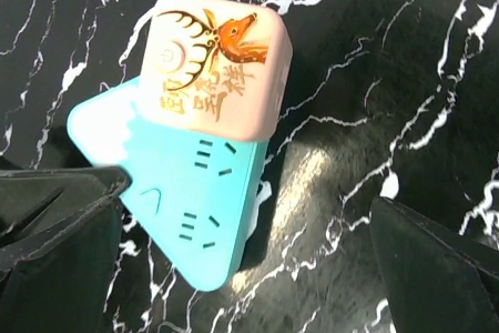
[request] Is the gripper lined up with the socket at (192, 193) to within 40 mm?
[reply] Nope
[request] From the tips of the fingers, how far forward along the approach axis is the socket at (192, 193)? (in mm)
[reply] About 57 mm.
